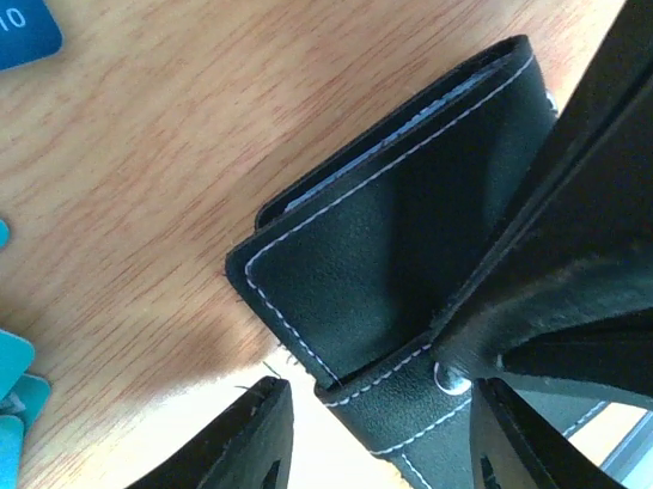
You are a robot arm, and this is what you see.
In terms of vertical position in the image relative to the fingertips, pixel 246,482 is further down.
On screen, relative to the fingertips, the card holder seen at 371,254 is higher.
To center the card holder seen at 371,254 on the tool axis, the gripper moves 0.2cm left and 2.8cm up.
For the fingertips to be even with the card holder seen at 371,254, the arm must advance 1.2cm.
